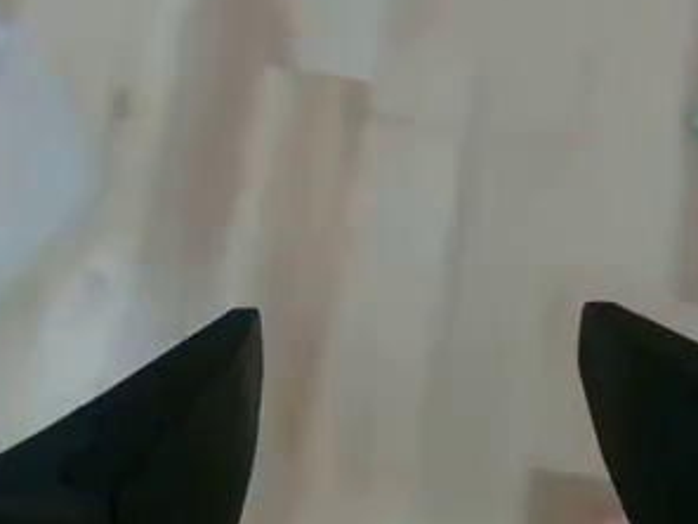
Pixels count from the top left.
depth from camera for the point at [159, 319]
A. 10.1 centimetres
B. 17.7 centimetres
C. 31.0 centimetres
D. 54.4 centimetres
C
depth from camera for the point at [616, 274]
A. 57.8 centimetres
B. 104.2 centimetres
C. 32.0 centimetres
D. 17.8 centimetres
C
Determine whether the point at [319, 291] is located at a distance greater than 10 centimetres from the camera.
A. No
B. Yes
B
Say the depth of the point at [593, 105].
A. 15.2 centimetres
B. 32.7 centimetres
B
